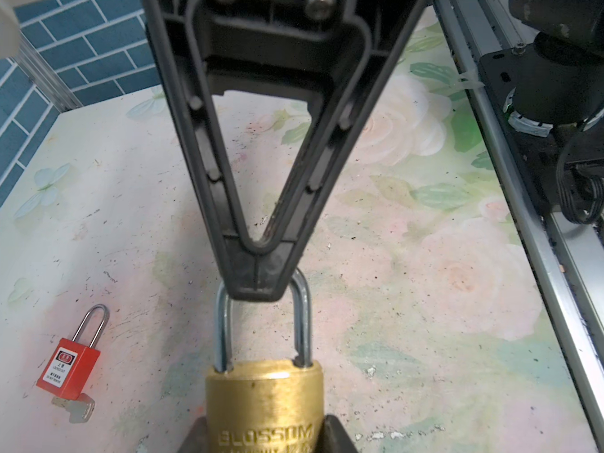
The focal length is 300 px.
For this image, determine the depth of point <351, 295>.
26.4 centimeters
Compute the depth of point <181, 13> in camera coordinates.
6.6 centimeters
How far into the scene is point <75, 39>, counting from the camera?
55.9 centimeters
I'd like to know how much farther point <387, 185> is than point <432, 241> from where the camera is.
4.3 centimeters
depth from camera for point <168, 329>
27.8 centimeters
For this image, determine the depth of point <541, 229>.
26.8 centimeters
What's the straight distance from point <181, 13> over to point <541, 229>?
29.8 centimeters
